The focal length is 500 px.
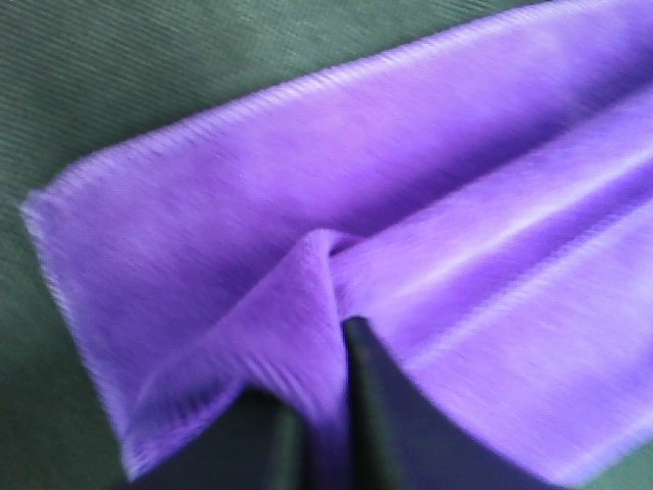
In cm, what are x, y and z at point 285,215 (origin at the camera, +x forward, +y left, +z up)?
(12.3, 1.0, 0.2)

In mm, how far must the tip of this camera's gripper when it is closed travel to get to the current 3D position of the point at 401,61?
76

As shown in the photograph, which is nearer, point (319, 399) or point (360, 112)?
point (319, 399)

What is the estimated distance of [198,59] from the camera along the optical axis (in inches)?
4.48

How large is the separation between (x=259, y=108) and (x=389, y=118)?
0.034m

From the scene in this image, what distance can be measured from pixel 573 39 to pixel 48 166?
140 millimetres

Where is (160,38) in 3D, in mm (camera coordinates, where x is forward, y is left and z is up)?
(111, 36, 40)

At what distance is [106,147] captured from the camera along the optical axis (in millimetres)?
109

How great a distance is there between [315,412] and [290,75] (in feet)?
0.251

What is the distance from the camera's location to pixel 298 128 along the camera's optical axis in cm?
12.2

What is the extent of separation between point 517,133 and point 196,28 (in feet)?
0.296

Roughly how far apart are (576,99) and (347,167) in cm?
7.4

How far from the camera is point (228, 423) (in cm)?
7.5

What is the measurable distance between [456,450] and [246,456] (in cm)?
2.8

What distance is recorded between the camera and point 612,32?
0.148 m

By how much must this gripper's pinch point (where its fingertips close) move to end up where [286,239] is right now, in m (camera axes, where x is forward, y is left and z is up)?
(0.003, 0.009, 0.028)

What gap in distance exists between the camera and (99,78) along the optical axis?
10.8 centimetres

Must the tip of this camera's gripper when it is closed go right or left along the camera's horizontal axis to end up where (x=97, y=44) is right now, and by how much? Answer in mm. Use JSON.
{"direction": "left", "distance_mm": 48}

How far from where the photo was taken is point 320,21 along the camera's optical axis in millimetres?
119

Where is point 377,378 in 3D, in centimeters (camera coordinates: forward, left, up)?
(8.8, -0.9, -2.7)

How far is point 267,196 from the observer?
4.77 inches

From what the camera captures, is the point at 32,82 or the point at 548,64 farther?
the point at 548,64

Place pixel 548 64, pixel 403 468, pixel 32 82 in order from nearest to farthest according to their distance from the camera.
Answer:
pixel 403 468
pixel 32 82
pixel 548 64

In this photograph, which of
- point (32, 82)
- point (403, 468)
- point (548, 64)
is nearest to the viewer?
point (403, 468)

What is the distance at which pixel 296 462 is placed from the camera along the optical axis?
0.215ft
